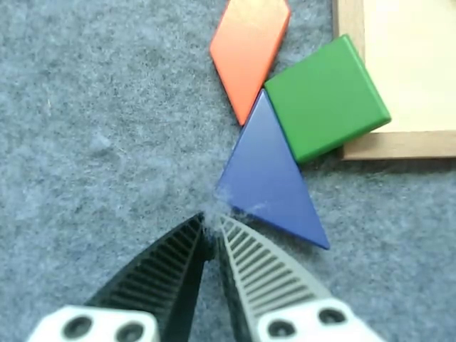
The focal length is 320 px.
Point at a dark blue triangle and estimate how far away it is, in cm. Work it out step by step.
Pixel: (270, 186)
Opposite edges: (224, 200), (297, 168)
Apparent size = √((297 - 224)² + (200 - 168)²) = 80 px
True size ≈ 3.0 cm
Distance from the camera = focal length · true size / apparent size = 320 · 3.0 / 80 = 12.0 cm
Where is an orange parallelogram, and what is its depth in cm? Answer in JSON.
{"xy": [249, 46], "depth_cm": 12.6}
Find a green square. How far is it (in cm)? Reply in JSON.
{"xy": [323, 96], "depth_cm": 11.6}
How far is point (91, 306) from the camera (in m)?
0.081
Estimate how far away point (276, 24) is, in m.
0.125
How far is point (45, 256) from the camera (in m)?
0.136
